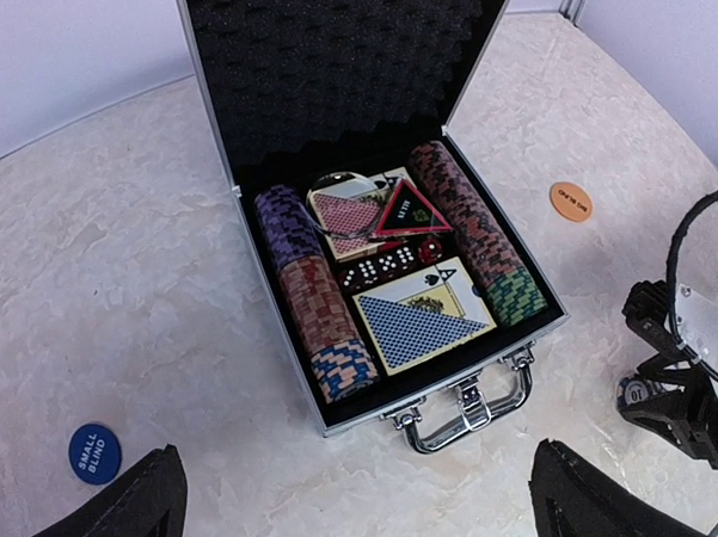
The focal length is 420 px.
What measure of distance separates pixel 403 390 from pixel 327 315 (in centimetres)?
7.0

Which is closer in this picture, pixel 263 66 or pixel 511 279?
pixel 263 66

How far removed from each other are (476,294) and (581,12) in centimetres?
69.8

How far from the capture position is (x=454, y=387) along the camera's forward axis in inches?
11.00

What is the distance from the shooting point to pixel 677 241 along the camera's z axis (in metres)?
0.202

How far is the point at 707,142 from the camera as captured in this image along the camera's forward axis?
49.5 centimetres

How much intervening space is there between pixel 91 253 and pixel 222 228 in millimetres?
132

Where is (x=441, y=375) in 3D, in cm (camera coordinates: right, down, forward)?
(5.6, 7.2, 27.5)

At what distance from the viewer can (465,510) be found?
0.851 ft

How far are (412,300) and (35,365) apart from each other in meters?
0.327

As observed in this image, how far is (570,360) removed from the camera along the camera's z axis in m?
0.315

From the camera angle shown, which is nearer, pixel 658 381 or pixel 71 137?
pixel 658 381

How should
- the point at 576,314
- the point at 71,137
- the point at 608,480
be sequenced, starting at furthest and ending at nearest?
the point at 71,137 > the point at 576,314 > the point at 608,480

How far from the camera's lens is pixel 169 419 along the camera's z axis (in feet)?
0.914

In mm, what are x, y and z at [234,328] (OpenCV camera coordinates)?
(-96, 47, 316)

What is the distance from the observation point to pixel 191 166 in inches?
15.31

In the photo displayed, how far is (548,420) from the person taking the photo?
291 mm

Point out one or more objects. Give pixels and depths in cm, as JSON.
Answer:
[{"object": "orange disc", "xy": [571, 199], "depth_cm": 39.1}]
